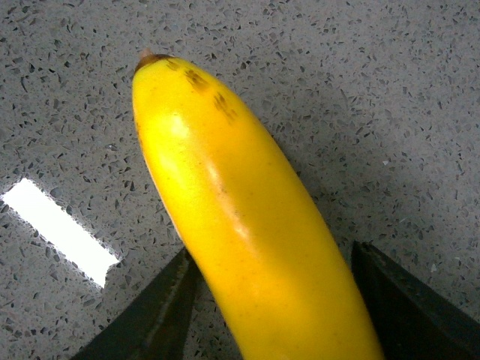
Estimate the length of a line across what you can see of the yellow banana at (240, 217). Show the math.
True span ≈ 3.6 cm
Edge pixels: (186, 246), (302, 185)
Span in the image = √((302 - 186)² + (246 - 185)²) = 131 px
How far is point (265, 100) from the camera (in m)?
0.126
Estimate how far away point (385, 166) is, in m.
0.129
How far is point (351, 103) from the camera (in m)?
0.130
